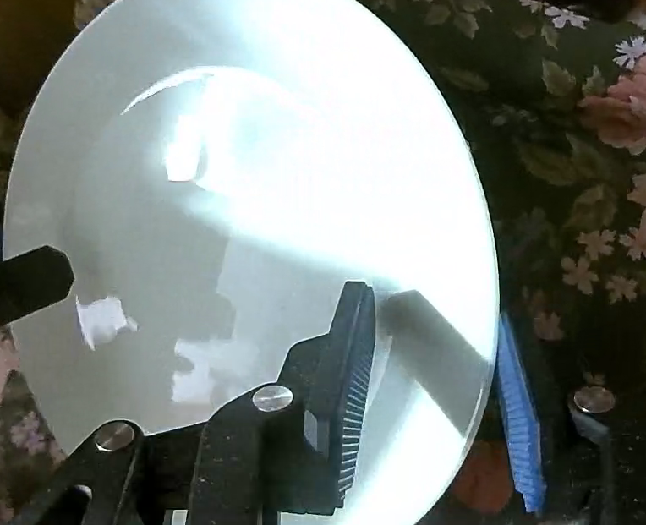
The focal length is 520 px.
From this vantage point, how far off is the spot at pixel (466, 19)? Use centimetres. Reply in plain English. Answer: Roughly 16.8 cm.
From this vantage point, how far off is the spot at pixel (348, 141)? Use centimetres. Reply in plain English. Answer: Roughly 13.0 cm.
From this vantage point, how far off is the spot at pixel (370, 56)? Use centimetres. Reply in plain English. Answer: Roughly 11.8 cm.
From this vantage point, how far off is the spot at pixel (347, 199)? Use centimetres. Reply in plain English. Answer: Roughly 13.3 cm.
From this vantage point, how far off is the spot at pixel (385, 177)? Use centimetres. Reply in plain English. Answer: Roughly 12.4 cm.
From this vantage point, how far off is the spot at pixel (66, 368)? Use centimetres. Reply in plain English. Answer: Roughly 16.7 cm.
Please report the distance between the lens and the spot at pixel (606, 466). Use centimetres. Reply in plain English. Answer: Its depth is about 6.3 cm.
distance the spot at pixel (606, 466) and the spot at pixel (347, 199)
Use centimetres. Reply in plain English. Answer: It comes to 9.0 cm.
